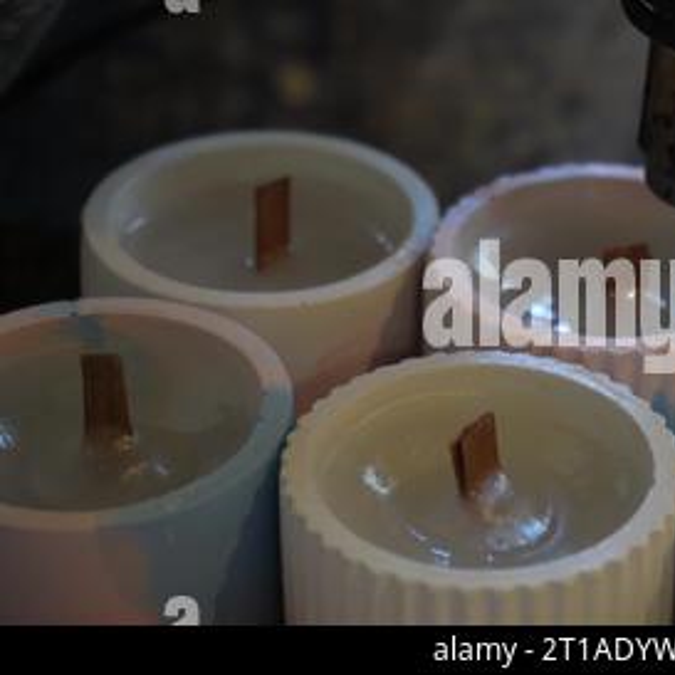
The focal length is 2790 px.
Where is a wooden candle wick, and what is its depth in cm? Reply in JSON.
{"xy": [105, 404], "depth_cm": 57.4}
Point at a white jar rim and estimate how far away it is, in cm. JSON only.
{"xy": [480, 579], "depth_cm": 51.7}
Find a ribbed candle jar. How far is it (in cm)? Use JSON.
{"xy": [431, 535], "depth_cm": 55.7}
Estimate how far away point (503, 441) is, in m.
0.57
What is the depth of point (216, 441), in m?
0.57
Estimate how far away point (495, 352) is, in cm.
57.5
